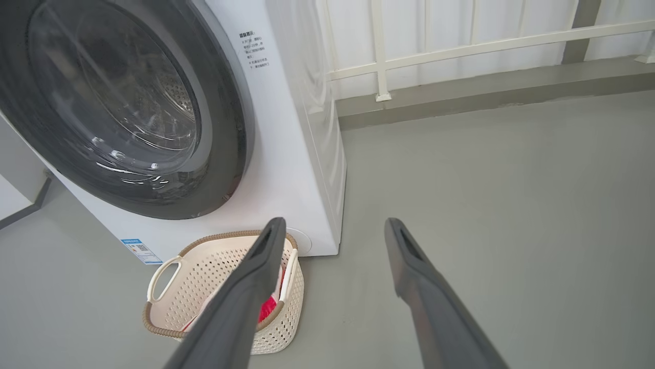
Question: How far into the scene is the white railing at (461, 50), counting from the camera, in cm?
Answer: 113.6

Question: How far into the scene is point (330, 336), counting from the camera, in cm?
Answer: 50.8

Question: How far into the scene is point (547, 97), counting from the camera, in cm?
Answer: 106.1

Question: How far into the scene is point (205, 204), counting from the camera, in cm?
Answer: 51.0

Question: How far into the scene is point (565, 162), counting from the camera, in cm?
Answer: 75.0

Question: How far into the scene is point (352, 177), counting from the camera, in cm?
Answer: 93.5

